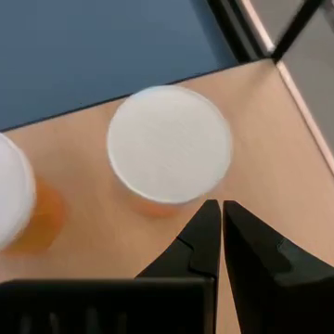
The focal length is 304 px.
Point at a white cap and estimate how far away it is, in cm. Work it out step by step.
Pixel: (199, 189)
Edges: (107, 144), (231, 144)
Size in pixels = 231 - 107 = 124 px
True size: about 4.5 cm
Distance = focal length * true size / size in pixels = 304 * 4.5 / 124 = 11.0 cm
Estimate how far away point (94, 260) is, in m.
0.152
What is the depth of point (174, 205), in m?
0.105
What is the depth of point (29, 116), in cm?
20.8
